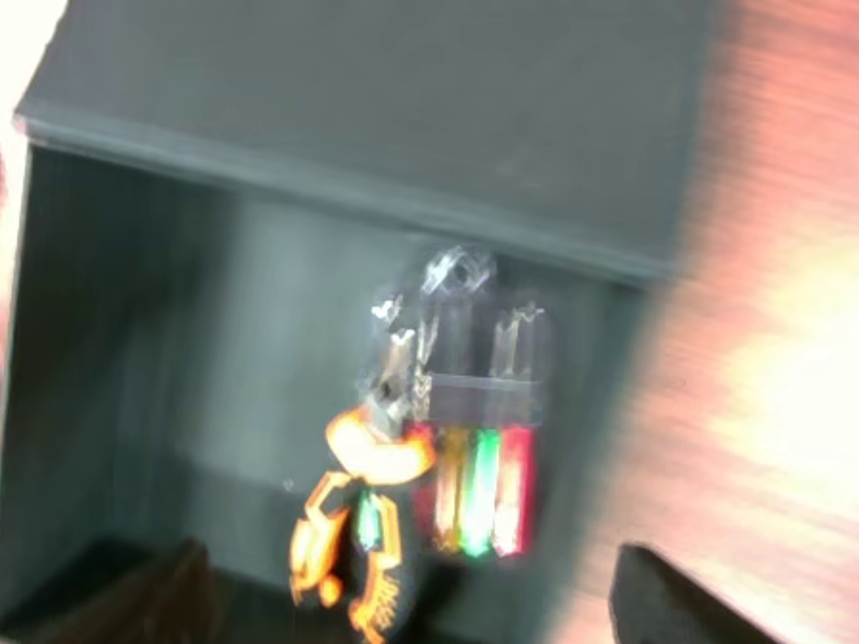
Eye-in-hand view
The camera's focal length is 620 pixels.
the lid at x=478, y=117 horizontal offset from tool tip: 1.9 cm right
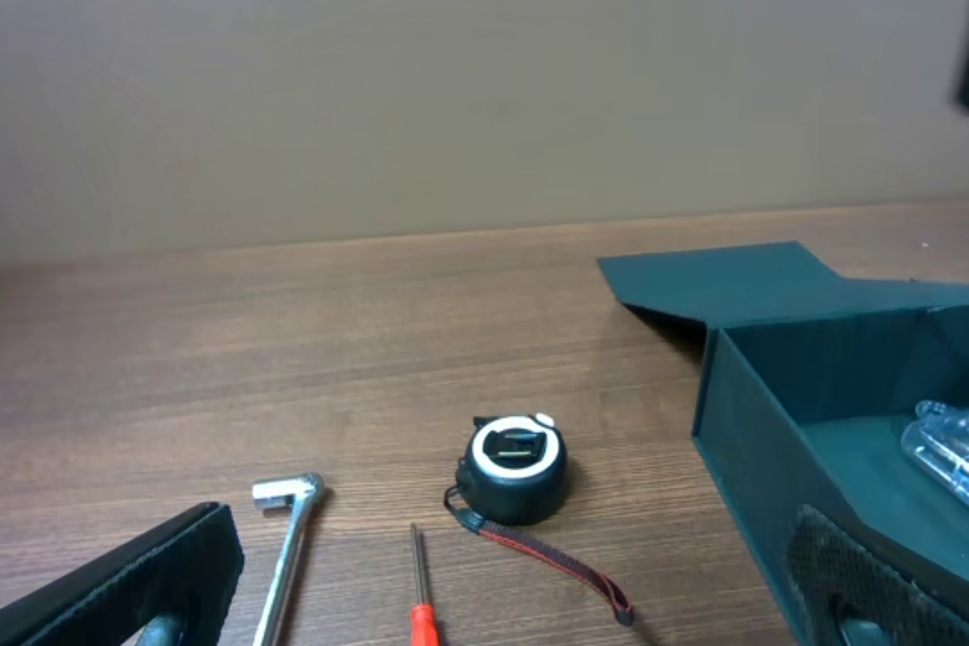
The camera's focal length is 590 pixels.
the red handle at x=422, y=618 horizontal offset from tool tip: 4.0 cm left
